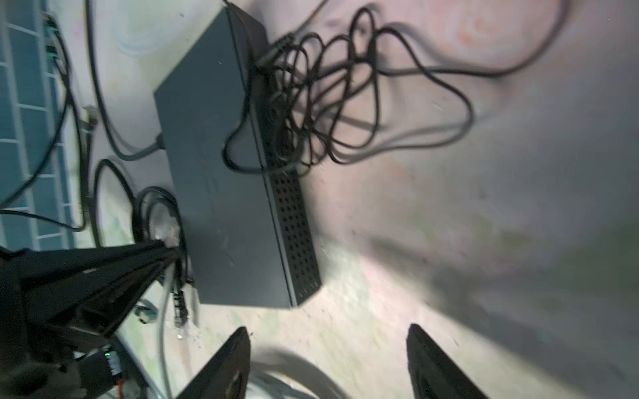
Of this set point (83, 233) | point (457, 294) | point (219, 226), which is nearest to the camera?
point (457, 294)

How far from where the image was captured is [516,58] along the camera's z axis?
0.266 feet

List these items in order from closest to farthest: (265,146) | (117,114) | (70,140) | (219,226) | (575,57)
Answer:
(575,57) < (265,146) < (219,226) < (117,114) < (70,140)

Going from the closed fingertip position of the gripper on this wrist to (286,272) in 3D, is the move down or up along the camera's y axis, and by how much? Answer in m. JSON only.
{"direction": "up", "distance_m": 0.018}

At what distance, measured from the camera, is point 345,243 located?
0.419 ft

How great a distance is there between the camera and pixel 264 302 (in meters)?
0.134

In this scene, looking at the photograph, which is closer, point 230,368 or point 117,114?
point 230,368

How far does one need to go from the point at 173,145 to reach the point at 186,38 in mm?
89

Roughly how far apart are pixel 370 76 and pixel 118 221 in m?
0.395

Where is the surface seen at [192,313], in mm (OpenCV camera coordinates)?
(-140, 103, 236)

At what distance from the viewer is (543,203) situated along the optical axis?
0.082 metres

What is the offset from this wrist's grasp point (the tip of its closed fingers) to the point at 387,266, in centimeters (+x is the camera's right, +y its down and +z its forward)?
(3.3, -2.3, 2.2)

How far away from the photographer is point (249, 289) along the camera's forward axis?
139 mm

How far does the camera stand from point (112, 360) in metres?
0.362

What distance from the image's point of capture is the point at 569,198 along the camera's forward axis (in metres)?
0.078

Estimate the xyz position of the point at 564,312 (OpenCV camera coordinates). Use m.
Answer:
(0.088, 0.035, 0.082)

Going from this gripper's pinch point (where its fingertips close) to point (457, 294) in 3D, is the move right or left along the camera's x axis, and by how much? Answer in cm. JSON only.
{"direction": "right", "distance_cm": 6.0}

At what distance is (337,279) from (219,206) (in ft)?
0.284

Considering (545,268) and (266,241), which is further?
(266,241)

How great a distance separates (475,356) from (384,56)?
13.4 cm

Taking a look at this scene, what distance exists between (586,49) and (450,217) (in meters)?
0.065

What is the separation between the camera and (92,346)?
5.81 inches

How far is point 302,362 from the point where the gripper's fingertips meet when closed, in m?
0.083

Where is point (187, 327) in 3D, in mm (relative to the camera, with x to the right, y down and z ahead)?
(-152, 122, 248)

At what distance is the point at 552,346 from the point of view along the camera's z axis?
0.085 meters

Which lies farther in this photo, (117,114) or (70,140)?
(70,140)

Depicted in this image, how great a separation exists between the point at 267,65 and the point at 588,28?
131mm
